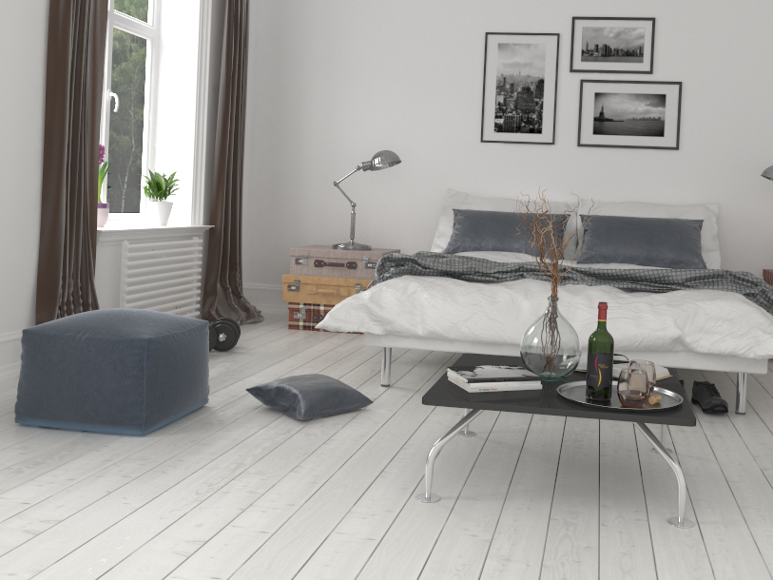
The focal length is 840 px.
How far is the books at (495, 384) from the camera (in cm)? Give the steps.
Opposite edges: (450, 381), (541, 384)
Real size ~ 30.2 cm
Apparent size = sqrt((541 - 450)**2 + (384 - 381)**2) = 91 px
Depth = focal length * real size / apparent size = 840 * 30.2 / 91 = 278.8 cm
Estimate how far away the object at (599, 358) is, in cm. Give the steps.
Opposite edges: (602, 301), (598, 402)
Real size ~ 31.8 cm
Apparent size = sqrt((602 - 598)**2 + (402 - 301)**2) = 101 px
Depth = focal length * real size / apparent size = 840 * 31.8 / 101 = 264.5 cm
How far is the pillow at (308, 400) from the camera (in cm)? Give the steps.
Opposite edges: (247, 389), (371, 402)
Real size ~ 53.4 cm
Apparent size = sqrt((371 - 247)**2 + (402 - 389)**2) = 125 px
Depth = focal length * real size / apparent size = 840 * 53.4 / 125 = 358.8 cm
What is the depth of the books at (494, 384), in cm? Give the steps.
Opposite edges: (447, 378), (542, 386)
Real size ~ 31.2 cm
Apparent size = sqrt((542 - 447)**2 + (386 - 378)**2) = 95 px
Depth = focal length * real size / apparent size = 840 * 31.2 / 95 = 275.9 cm
